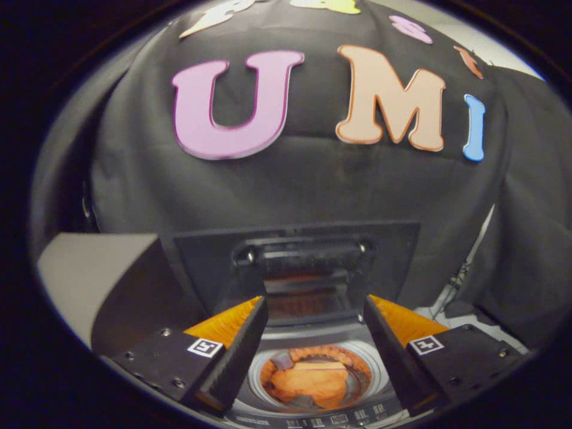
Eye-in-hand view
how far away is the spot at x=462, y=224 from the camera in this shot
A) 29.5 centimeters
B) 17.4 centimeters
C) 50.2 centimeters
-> C) 50.2 centimeters
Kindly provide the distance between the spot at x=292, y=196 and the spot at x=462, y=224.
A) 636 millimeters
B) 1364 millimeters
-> A) 636 millimeters
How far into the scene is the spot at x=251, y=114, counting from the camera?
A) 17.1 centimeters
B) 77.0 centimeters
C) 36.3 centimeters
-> C) 36.3 centimeters
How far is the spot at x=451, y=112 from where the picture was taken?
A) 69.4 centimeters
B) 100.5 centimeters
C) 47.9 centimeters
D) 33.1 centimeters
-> D) 33.1 centimeters
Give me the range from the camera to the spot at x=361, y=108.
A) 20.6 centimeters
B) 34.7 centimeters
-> B) 34.7 centimeters
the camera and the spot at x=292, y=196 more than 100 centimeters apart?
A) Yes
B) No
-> B) No
